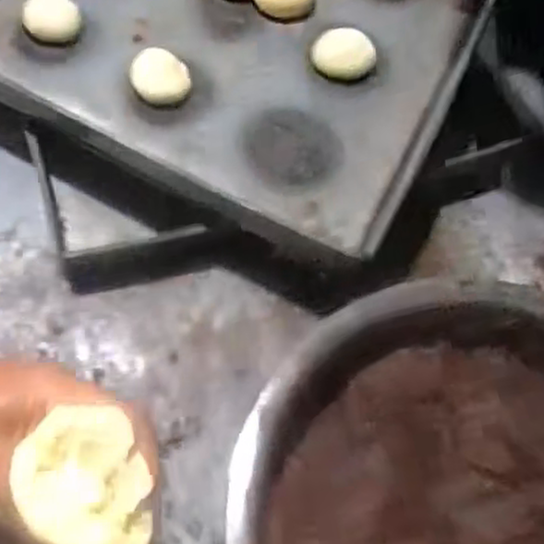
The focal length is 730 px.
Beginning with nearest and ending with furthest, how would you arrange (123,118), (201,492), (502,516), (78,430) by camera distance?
(78,430)
(502,516)
(201,492)
(123,118)

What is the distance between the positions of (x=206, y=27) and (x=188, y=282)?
275mm

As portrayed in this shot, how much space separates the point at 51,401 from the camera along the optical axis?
1.190 ft

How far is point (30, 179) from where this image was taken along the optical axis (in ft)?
2.236

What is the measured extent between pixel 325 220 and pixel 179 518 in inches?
10.71

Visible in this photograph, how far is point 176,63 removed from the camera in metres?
0.683

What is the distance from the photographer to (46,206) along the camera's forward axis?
66.9cm

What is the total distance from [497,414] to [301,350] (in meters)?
0.132

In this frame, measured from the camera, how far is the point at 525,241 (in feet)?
2.450

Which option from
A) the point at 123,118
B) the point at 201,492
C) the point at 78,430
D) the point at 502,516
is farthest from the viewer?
the point at 123,118

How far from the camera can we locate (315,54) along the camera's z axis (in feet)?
2.322

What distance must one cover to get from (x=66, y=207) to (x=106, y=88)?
0.402 ft

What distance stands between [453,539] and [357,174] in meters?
0.297

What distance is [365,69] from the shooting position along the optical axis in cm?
71.8

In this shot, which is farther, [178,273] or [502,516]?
[178,273]

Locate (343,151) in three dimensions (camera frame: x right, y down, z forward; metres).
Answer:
(0.064, -0.111, 0.684)

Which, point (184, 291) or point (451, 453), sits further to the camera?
point (184, 291)

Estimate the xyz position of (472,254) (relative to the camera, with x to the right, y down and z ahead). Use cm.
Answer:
(18.4, -2.1, 73.9)

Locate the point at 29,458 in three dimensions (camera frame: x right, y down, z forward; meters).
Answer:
(-0.116, 0.088, 0.352)

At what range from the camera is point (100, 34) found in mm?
705

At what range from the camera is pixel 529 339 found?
594mm

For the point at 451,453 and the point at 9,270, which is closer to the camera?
the point at 451,453

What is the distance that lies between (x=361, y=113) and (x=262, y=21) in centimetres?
15.1
